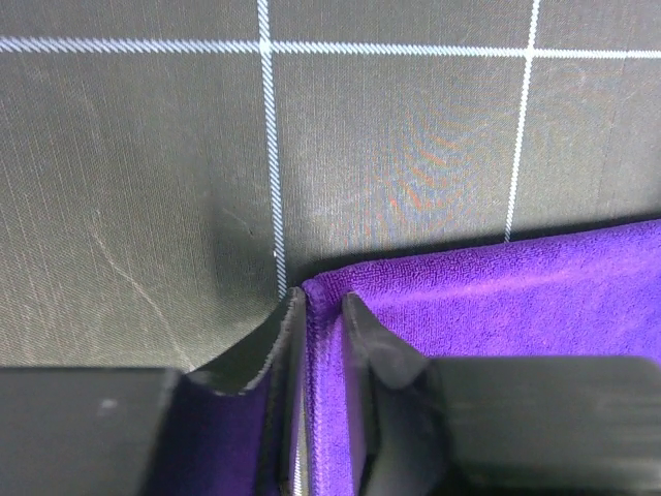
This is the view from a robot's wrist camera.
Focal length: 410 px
Comparing how far the spot at <452, 98> and the towel at <516, 300> are from the camera, the nearer is the spot at <452, 98>.
Depth-wise, of the spot at <450, 199> and the spot at <245, 358>, the nearer is the spot at <245, 358>.
Between the spot at <386, 103> and the spot at <245, 45>, the one more in the foreground is the spot at <245, 45>.
Between the spot at <69, 167> and the spot at <422, 57>, the one that lies farther from the camera is the spot at <422, 57>.
